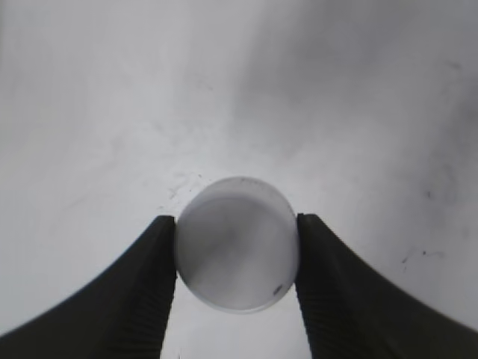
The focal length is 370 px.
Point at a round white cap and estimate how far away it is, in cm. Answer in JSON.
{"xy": [237, 244], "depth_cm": 10.9}
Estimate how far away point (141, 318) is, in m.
0.080
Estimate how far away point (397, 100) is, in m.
0.161
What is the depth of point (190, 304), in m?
0.212
